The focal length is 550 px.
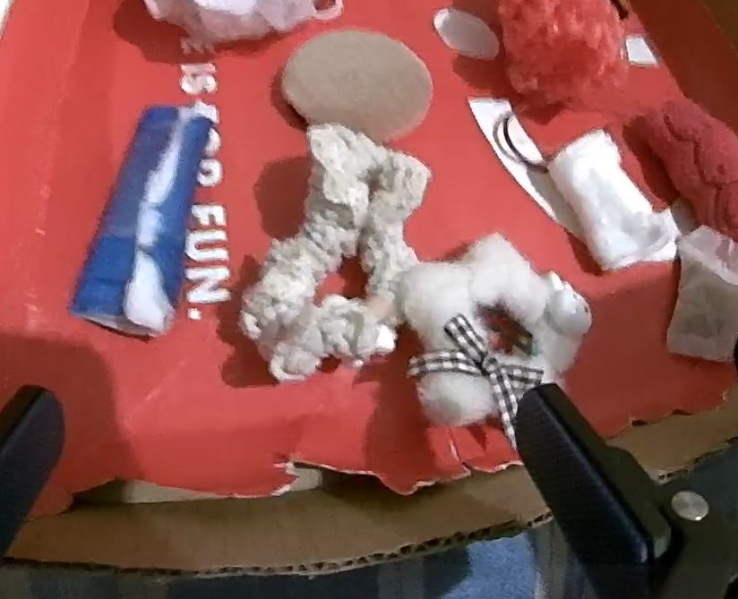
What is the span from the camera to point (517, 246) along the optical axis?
0.18m

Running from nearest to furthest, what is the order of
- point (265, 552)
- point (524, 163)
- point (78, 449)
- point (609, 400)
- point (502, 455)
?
point (265, 552), point (78, 449), point (502, 455), point (609, 400), point (524, 163)

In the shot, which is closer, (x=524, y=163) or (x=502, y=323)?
(x=502, y=323)

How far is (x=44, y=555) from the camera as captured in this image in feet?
0.30

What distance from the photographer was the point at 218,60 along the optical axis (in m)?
0.19

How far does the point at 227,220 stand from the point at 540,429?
0.369 ft

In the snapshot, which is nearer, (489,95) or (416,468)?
(416,468)

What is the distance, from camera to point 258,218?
16.9 cm

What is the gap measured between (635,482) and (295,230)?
12.4cm

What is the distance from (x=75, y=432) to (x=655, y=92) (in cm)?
28.8

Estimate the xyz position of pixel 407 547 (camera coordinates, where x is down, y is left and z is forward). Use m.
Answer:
(0.053, -0.009, 0.108)

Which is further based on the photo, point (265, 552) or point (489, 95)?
point (489, 95)

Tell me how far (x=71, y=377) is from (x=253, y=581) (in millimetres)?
74

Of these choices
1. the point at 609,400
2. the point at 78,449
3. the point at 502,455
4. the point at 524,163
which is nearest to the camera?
the point at 78,449

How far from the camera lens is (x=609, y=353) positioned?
17.7 cm

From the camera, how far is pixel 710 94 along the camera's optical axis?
23.9 centimetres

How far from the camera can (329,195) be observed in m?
0.14

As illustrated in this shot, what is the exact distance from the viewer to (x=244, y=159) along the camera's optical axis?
0.18m

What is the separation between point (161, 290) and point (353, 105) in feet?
0.31

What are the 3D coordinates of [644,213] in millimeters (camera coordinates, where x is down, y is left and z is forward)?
(-27, -99, 177)

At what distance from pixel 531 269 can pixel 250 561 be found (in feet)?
0.37

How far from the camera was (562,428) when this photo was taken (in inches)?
3.83

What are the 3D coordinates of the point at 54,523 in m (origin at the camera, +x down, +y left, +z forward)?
(0.056, 0.072, 0.108)
